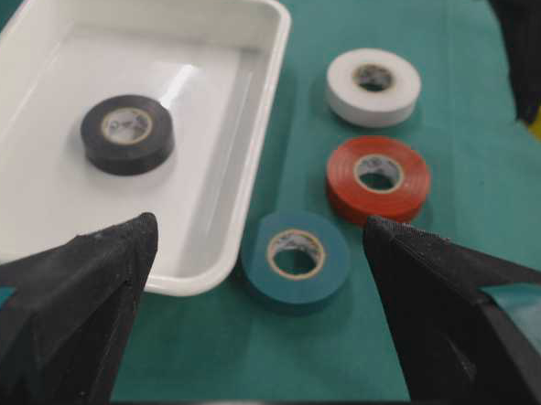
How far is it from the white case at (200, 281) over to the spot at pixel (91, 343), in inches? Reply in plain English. I get 7.9 inches.
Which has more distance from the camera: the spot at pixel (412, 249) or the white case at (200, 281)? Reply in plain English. The white case at (200, 281) sits farther back.
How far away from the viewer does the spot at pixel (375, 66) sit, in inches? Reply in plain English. I'd estimate 19.2 inches.
